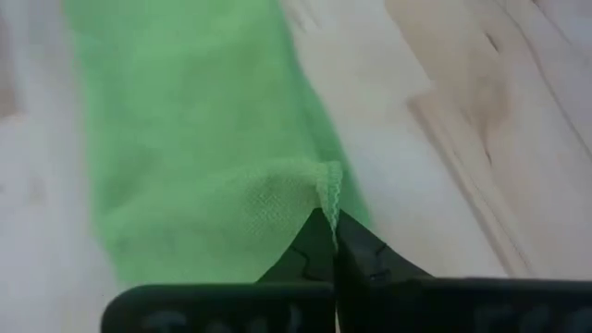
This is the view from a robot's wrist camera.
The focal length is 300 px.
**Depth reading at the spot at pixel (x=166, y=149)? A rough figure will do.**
195 mm or so.

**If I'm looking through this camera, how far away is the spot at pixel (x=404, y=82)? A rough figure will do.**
Around 184 mm.

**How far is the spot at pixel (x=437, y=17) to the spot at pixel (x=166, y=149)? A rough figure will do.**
They're about 195 mm apart.

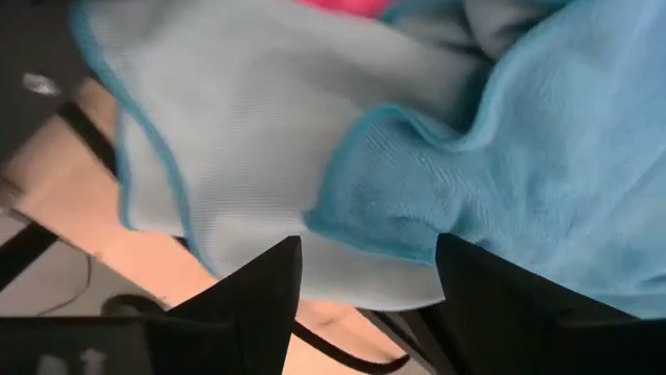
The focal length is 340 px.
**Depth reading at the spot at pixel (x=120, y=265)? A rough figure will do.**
226 mm or so.

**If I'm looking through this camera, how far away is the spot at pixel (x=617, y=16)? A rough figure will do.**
Around 100 mm.

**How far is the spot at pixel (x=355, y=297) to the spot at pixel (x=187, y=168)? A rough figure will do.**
They're about 95 mm apart.

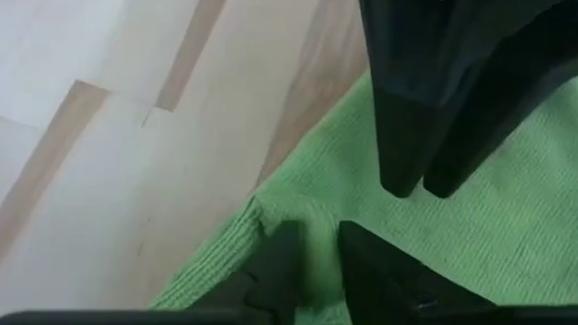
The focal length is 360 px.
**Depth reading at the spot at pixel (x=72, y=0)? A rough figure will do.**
164 mm or so.

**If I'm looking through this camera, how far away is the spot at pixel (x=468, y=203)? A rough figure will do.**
Around 159 mm.

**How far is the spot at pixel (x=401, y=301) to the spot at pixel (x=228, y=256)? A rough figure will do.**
They're about 70 mm apart.

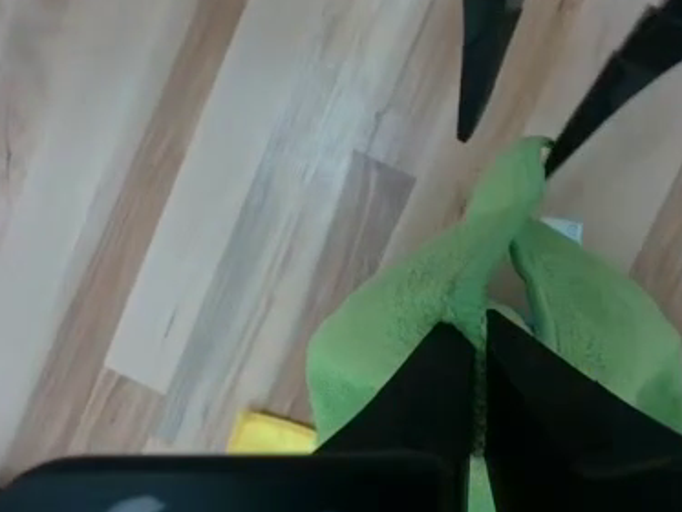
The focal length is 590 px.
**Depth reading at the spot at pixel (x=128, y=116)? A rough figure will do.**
367 mm or so.

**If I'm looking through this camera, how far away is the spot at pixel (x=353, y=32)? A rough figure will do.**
Around 333 mm.

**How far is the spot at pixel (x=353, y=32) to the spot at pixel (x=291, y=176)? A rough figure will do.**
They're about 90 mm apart.

